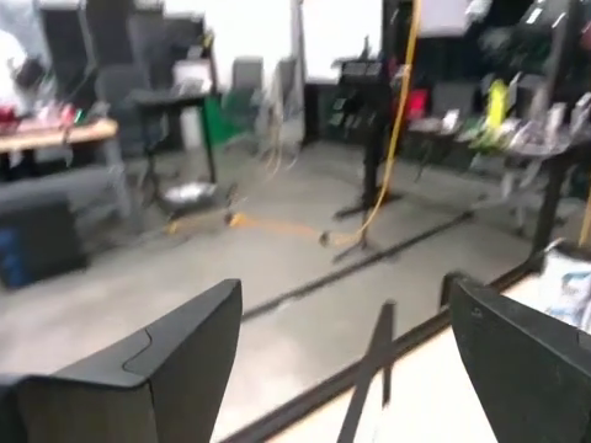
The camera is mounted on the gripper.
Which one is farther, camera-wise: pixel (469, 75) or pixel (264, 300)?
(A) pixel (469, 75)
(B) pixel (264, 300)

A

Is it the case that pixel (257, 159) is closer to the camera than pixel (479, 69)?
(A) No
(B) Yes

A

How far does pixel (313, 63) sit from pixel (257, 159)?
(A) 1.34 metres
(B) 0.43 metres
(C) 0.76 metres

A

Nearer to camera: pixel (406, 315), or pixel (313, 63)?
(A) pixel (406, 315)
(B) pixel (313, 63)

A

Could you estimate how far pixel (246, 294) is from the camera?
(A) 2.30 metres
(B) 4.17 metres

A

Find the distance between pixel (264, 300) and pixel (479, 69).
(A) 2.66 metres
(B) 1.33 metres
(C) 5.31 metres

A

